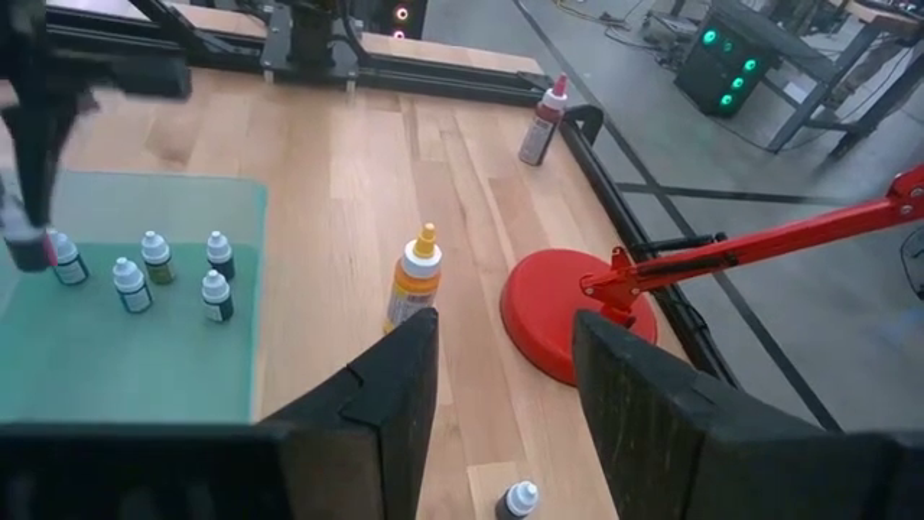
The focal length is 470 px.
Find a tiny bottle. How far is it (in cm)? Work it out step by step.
Pixel: (415, 286)
Edge pixels: (395, 276), (437, 284)
Size in pixels = sqrt((437 - 395)^2 + (284 - 276)^2) = 43 px
Real size ≈ 3.2 cm
Distance = focal length * real size / size in pixels = 470 * 3.2 / 43 = 35.0 cm
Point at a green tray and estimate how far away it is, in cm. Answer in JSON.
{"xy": [101, 366], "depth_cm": 32.2}
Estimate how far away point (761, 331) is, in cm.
187.5
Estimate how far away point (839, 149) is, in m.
3.542
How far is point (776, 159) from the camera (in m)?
3.182
